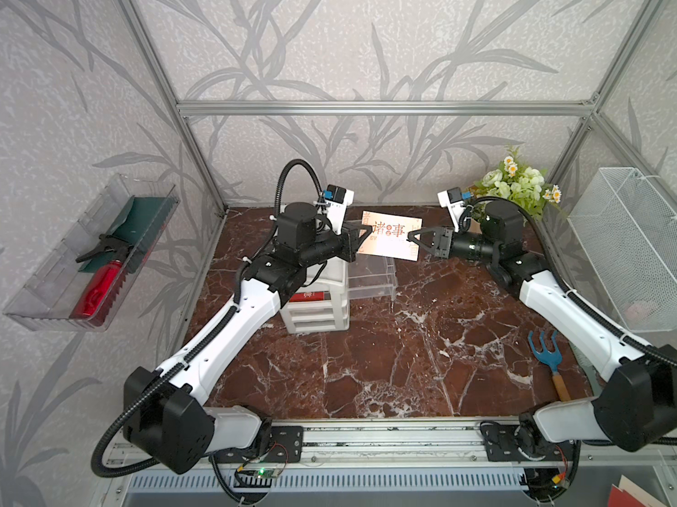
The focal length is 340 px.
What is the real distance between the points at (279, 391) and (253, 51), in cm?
86.2
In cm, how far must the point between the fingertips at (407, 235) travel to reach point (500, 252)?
20.0
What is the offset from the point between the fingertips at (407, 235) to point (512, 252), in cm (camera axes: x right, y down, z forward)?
18.3, 3.1, -11.0
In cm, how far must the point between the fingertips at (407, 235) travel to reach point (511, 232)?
21.8
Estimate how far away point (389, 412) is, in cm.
79.8
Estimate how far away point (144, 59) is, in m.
0.834
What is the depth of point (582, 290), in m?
1.057
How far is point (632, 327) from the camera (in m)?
0.716
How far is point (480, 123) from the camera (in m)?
1.032
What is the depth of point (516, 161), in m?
0.889
